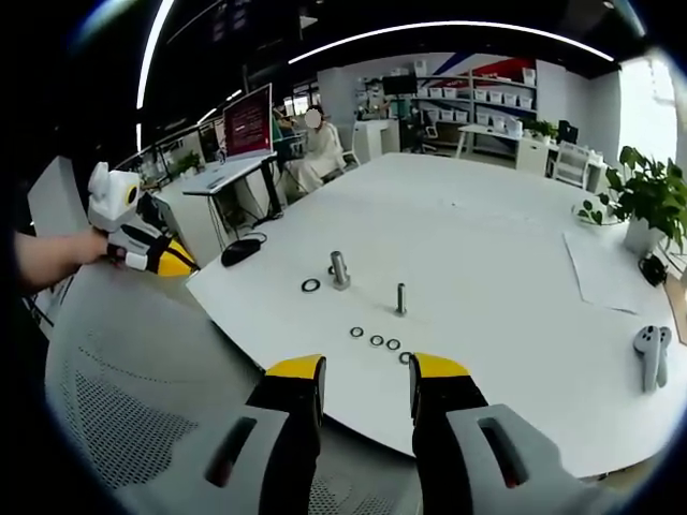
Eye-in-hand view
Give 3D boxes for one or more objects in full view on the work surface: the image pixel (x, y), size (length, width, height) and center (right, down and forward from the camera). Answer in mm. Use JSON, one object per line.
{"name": "metal bolt", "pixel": [341, 279], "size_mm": [26, 14, 64], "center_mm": [-8, 27, 377]}

